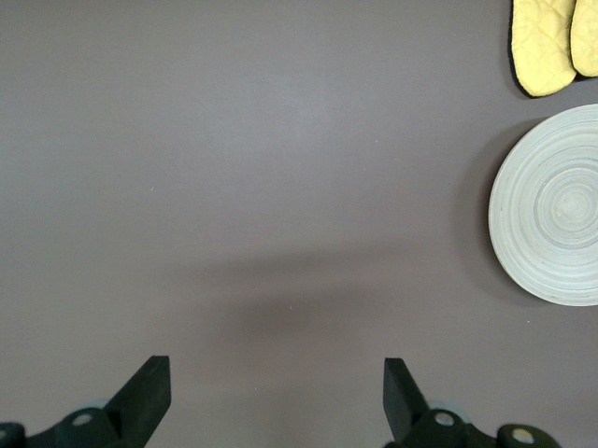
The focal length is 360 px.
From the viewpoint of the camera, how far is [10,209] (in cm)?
54.2

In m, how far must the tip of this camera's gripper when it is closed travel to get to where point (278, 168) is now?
0.408

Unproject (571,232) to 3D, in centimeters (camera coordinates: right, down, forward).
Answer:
(41.2, 0.8, 54.9)

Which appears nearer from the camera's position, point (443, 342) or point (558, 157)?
point (558, 157)

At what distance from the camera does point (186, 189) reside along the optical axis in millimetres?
544

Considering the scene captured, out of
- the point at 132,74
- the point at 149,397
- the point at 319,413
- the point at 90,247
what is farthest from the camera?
the point at 319,413

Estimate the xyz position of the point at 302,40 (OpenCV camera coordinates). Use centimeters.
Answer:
(0.0, -26.9, 51.6)

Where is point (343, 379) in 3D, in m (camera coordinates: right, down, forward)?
(0.068, 0.249, 0.594)

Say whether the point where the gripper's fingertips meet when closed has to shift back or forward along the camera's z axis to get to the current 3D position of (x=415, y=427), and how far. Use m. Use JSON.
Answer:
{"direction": "back", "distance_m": 0.060}

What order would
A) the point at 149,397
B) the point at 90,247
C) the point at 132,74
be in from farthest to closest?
the point at 90,247
the point at 132,74
the point at 149,397

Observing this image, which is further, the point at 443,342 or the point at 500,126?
the point at 443,342

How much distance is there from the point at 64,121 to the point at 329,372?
560mm

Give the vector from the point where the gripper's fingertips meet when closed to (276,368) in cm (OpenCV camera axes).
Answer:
(-3.2, 16.6, 42.4)

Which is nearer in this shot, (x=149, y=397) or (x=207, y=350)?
(x=149, y=397)

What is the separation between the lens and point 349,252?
1.849 feet

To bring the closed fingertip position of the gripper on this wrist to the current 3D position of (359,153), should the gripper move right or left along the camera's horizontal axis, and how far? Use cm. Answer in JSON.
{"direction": "right", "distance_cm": 9.6}

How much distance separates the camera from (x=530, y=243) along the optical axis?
1.781 feet

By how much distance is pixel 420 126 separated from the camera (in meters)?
0.538

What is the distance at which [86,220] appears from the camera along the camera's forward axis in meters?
0.547

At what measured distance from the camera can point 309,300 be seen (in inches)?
22.56

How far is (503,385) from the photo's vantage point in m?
0.602

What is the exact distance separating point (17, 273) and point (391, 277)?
58.4 cm

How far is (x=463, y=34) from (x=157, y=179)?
497 mm

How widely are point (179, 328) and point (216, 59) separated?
1.354 feet

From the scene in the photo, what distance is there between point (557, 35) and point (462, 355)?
504 mm

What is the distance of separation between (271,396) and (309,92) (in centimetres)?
48.4

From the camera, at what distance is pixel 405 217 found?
55.7cm
